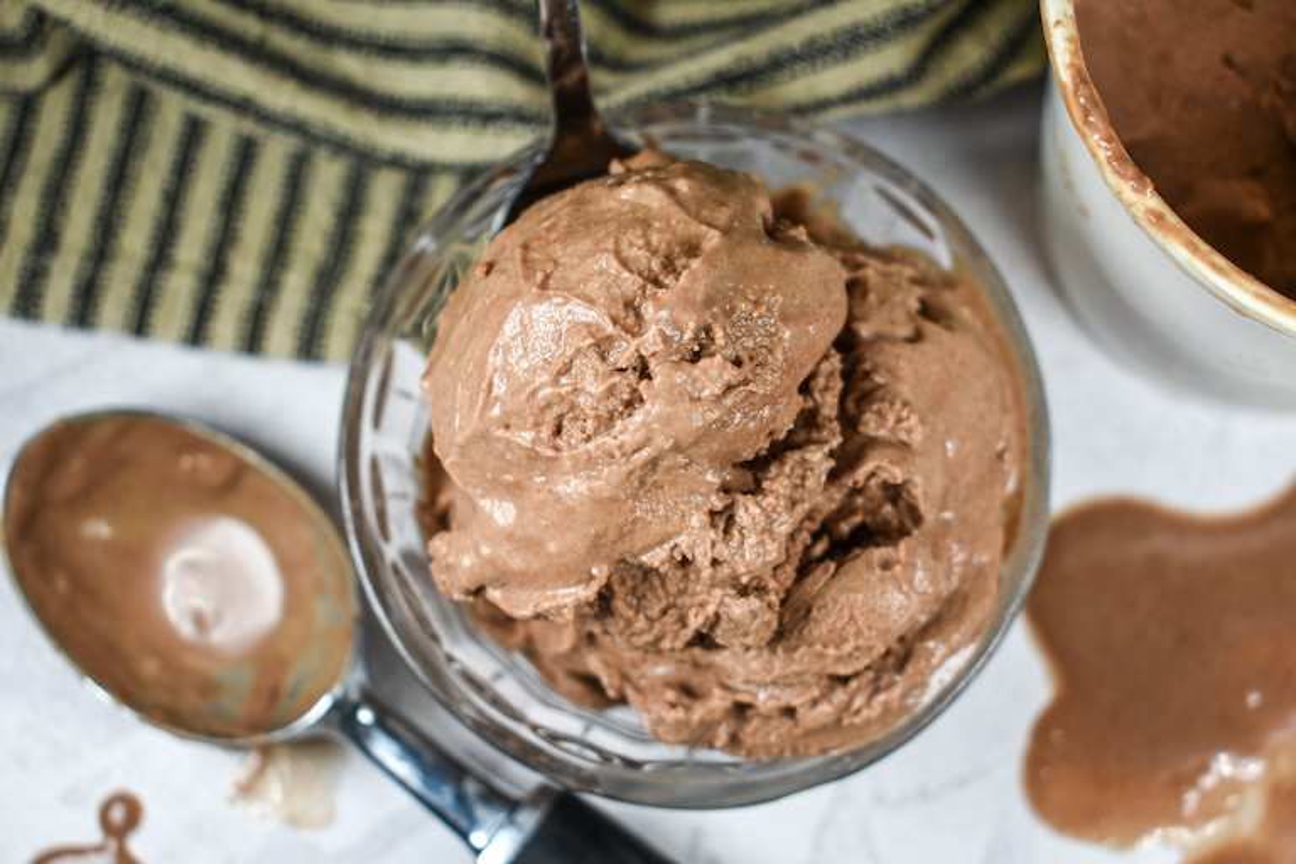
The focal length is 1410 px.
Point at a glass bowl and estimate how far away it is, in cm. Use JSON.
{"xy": [405, 431], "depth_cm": 23.5}
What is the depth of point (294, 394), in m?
0.26
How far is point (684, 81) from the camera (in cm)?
24.8
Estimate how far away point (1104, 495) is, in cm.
25.5
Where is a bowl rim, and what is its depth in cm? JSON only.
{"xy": [1011, 561], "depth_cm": 22.0}
